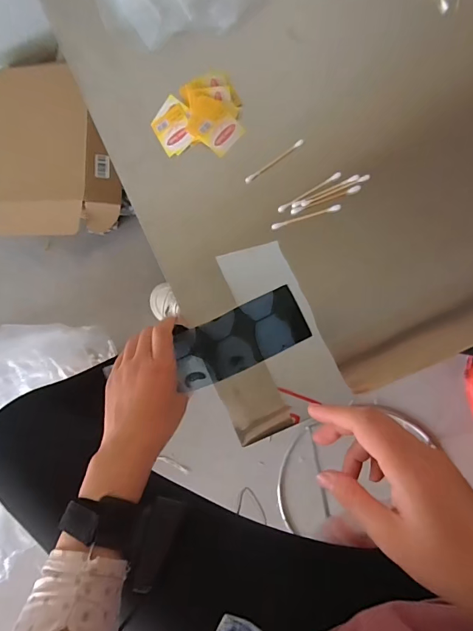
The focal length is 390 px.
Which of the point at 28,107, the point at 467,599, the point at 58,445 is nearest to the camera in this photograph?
the point at 467,599

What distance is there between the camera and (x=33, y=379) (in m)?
0.761

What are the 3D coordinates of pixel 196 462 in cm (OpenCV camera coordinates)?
(-9.0, 32.8, 87.4)

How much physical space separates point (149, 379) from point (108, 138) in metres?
0.272

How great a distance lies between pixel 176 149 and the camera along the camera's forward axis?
1.393ft

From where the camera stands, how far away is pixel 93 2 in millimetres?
440

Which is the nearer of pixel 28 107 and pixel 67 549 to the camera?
pixel 67 549

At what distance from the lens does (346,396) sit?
384mm

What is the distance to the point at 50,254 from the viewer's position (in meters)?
0.938

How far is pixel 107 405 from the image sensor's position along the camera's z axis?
0.376 m

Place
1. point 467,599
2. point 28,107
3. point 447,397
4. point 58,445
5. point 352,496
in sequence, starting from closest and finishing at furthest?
1. point 467,599
2. point 352,496
3. point 58,445
4. point 447,397
5. point 28,107

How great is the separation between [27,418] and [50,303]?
536 mm

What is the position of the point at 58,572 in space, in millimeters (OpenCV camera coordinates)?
(-130, 188, 287)

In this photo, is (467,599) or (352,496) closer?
(467,599)

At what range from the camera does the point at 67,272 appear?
929 millimetres

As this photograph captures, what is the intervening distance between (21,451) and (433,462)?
0.420m

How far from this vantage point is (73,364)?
2.562ft

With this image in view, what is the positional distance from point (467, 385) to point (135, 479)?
2.229 feet

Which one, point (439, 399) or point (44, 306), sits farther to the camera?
point (44, 306)

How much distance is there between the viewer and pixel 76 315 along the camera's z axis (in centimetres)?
92.3

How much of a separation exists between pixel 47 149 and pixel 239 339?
0.799m

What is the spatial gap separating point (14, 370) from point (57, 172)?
1.649 feet

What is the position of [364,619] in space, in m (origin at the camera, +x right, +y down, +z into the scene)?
(0.096, 0.228, 0.292)
